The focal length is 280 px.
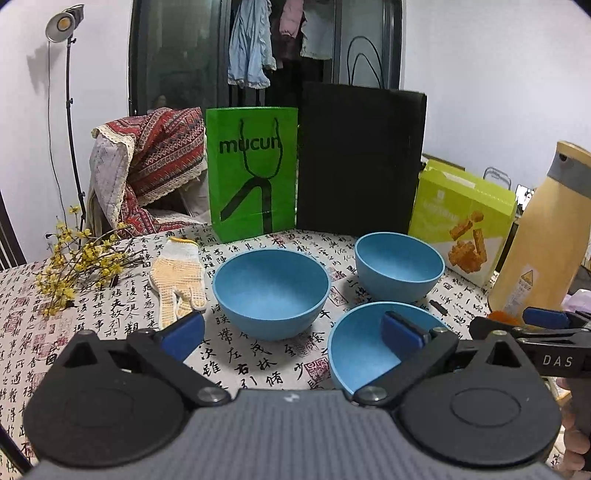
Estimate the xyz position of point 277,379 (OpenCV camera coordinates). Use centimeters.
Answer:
(-1.9, 15.9, 30.0)

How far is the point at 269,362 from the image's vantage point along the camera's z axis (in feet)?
1.06

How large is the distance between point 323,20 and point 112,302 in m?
3.20

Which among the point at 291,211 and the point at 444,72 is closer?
the point at 291,211

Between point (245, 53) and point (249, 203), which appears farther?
point (245, 53)

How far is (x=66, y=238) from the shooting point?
1.201 ft

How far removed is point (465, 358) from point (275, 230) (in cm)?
56.6

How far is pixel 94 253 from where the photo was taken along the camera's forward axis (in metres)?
0.42

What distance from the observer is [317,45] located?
7.978 feet

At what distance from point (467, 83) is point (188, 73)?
93.63 inches

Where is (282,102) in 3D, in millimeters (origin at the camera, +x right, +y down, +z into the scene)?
(-128, -1623, 2835)

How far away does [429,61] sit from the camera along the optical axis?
2111 millimetres

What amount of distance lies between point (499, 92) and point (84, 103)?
310.6cm

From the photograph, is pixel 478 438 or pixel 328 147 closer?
pixel 478 438

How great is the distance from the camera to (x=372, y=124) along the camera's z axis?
0.51 metres

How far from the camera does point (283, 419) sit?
50mm

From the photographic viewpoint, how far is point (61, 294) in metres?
0.36

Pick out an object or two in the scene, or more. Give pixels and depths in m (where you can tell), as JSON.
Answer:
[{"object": "box", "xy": [462, 225], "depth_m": 0.473}, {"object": "table", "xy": [44, 332]}]
